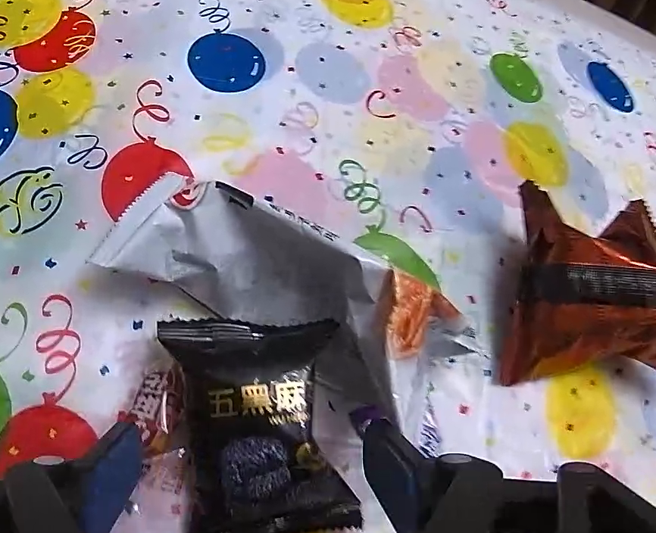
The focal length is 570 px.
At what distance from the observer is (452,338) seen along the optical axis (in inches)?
7.37

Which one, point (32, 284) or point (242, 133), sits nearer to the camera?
point (32, 284)

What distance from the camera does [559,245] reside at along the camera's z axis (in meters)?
0.22

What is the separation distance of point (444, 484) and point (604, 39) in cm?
43.7

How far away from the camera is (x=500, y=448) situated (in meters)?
0.21

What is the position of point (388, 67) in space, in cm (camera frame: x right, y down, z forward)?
(3.5, -10.9, 29.7)

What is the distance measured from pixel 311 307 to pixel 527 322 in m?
0.10

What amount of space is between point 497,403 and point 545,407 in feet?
0.08

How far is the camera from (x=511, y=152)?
0.955 feet

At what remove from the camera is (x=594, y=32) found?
409 millimetres

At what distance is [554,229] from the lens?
221 millimetres

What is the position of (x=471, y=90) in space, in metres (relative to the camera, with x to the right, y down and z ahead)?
(0.084, -0.101, 0.308)

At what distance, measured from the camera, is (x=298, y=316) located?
17.3 centimetres

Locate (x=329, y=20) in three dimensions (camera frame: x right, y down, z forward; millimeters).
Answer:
(4, -142, 307)

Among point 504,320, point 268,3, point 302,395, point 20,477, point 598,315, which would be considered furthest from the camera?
point 268,3

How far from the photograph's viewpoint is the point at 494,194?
27.1cm

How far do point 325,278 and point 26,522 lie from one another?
0.370 feet

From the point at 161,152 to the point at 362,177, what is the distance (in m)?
0.09

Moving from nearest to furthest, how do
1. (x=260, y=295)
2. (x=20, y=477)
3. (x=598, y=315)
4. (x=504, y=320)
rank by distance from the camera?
(x=20, y=477), (x=260, y=295), (x=598, y=315), (x=504, y=320)

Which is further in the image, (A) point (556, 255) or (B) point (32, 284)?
(A) point (556, 255)

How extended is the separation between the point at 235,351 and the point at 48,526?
3.31 inches

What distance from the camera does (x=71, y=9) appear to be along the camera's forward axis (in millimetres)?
261

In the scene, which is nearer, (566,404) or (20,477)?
(20,477)
